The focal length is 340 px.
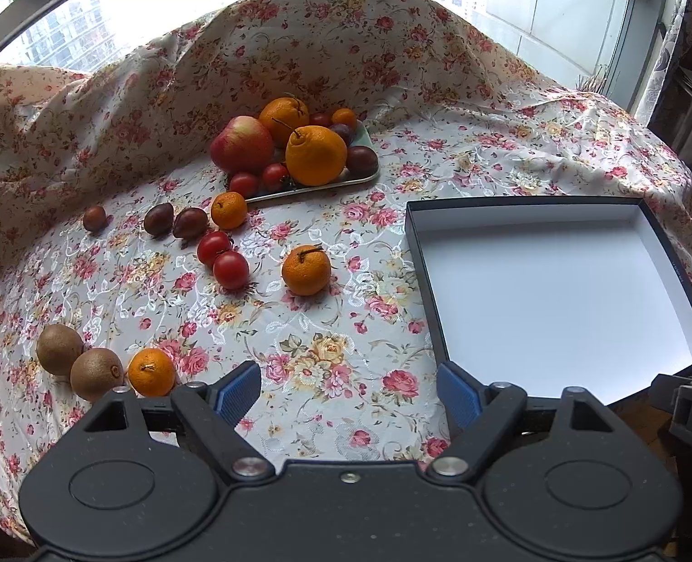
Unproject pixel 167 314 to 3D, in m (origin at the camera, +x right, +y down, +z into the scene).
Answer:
(-0.174, 0.032, 0.296)

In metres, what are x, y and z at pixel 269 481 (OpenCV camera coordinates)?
(-0.015, 0.038, 0.056)

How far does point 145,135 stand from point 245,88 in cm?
15.9

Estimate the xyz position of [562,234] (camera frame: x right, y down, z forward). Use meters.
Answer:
(0.236, -0.052, 0.315)

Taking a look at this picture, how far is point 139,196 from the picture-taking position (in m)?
0.405

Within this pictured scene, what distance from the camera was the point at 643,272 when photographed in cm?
28.4

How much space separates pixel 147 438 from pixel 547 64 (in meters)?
3.403

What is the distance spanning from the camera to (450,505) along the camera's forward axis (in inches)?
1.88

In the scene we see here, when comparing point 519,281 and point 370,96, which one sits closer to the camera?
point 519,281

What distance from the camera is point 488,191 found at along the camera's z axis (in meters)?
0.357

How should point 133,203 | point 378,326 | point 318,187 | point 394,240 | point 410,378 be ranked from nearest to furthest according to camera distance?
point 410,378 < point 378,326 < point 394,240 < point 318,187 < point 133,203

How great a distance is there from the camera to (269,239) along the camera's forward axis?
33.8 centimetres

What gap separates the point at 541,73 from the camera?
1.613ft

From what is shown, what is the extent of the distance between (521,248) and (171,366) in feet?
1.127

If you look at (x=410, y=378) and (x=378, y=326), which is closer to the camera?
(x=410, y=378)

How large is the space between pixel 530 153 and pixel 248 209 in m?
0.366

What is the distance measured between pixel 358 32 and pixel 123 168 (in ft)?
1.298

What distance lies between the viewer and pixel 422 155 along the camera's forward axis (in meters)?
0.404

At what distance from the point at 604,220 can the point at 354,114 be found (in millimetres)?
364

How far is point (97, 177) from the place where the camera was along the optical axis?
409 millimetres

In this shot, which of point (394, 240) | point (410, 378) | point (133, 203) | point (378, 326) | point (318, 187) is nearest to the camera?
point (410, 378)

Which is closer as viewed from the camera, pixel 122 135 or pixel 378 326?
pixel 378 326

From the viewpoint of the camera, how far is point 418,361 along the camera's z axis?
0.259 metres
